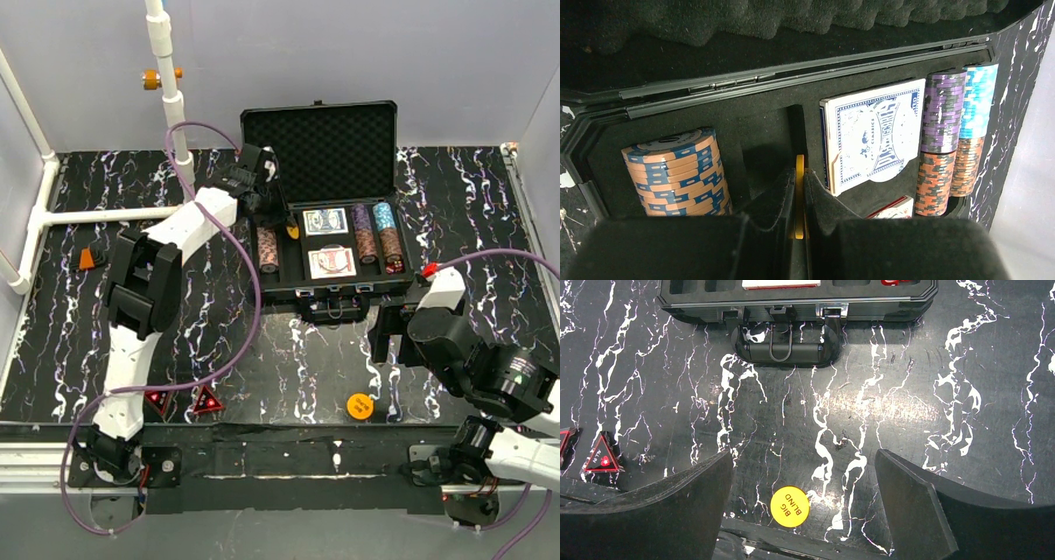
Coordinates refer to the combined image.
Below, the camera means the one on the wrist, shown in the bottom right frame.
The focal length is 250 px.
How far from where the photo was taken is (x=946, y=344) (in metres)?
0.297

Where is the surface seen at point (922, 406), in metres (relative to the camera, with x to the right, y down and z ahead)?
(0.134, -0.019, 0.296)

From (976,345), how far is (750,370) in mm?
277

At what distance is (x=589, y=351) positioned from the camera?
15.62 inches

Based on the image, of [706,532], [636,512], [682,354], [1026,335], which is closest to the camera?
[636,512]

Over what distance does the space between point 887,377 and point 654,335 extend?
1.129 ft

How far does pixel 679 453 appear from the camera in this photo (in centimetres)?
35.0

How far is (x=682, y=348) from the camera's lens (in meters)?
0.365

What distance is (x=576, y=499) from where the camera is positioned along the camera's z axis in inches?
15.18

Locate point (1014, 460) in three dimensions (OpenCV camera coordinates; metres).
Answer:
(0.224, 0.041, 0.273)

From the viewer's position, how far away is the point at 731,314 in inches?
11.97

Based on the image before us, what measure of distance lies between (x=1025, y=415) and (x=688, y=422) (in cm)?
41.3

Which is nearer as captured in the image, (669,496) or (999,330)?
(669,496)

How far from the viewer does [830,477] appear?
0.308 m

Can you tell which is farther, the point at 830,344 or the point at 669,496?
the point at 830,344

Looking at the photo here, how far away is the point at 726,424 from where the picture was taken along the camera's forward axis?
1.118ft

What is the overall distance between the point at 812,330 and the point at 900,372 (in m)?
0.124
